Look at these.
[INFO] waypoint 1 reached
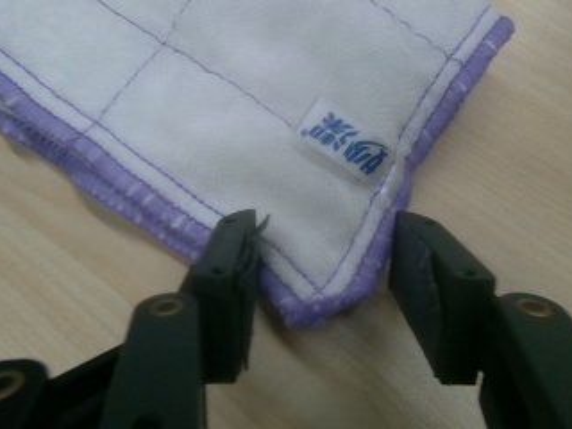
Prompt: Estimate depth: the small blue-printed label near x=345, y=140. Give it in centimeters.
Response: 11.7 centimetres.

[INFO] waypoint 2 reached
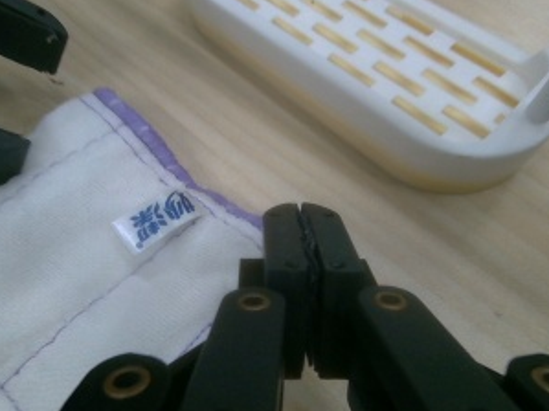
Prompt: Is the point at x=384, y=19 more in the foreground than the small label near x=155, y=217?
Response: No.

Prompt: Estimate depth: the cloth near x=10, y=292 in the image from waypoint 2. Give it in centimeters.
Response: 12.6 centimetres.

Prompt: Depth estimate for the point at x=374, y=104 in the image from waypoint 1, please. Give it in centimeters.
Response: 11.9 centimetres.

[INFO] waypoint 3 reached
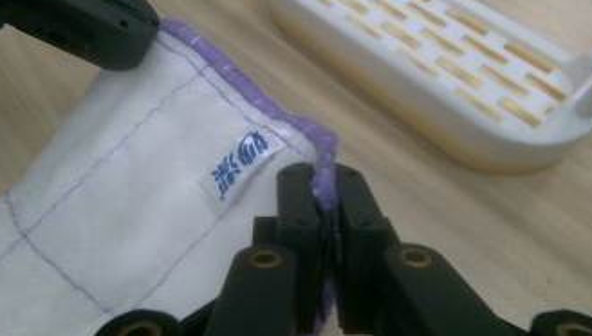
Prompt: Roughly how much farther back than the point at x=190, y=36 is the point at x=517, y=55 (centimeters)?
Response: 4.8 centimetres.

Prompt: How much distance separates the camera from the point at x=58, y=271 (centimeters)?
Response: 12.7 centimetres.

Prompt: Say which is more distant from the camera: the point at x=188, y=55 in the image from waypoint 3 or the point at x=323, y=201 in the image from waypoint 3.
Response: The point at x=188, y=55 in the image from waypoint 3.

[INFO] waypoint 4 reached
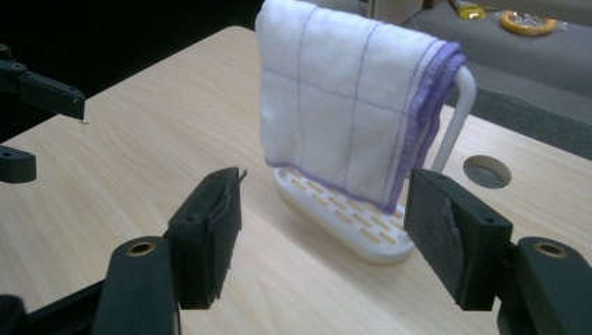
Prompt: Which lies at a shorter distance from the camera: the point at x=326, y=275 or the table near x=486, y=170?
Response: The point at x=326, y=275.

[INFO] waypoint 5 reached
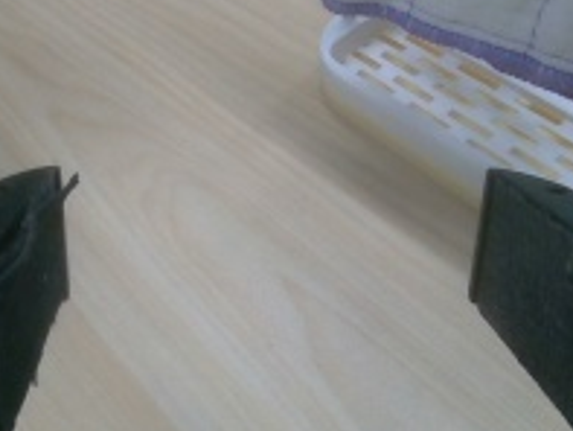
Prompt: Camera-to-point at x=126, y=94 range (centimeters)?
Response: 32.5 centimetres.

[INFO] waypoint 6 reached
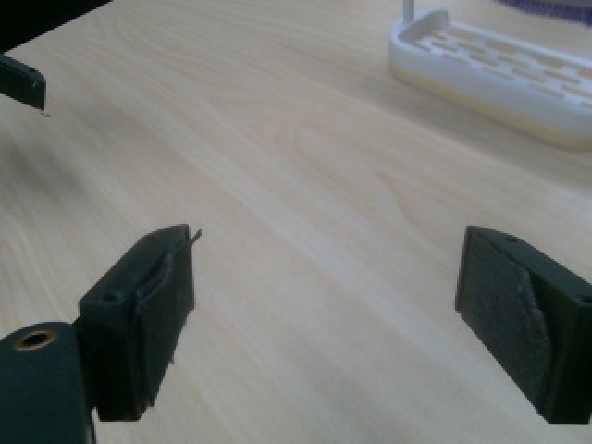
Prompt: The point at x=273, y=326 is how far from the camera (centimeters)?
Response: 19.1 centimetres.

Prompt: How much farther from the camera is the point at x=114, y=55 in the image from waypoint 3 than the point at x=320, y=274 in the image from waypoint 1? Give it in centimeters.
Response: 2.6 centimetres.

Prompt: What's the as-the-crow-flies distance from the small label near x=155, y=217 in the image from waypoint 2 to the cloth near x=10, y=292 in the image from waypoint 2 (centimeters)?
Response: 5.8 centimetres.

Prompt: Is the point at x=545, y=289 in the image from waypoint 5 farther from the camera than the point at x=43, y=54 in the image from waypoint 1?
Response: No.

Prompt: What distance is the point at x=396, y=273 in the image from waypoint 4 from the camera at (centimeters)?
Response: 27.8 centimetres.

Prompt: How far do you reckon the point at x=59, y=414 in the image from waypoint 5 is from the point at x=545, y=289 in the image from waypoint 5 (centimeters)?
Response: 19.6 centimetres.

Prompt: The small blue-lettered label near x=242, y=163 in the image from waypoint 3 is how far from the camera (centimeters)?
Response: 10.4 centimetres.

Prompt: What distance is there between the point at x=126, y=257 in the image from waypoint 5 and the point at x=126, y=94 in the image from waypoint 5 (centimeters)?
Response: 10.1 centimetres.

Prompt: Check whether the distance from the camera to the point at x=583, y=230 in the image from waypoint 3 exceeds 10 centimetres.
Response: Yes.

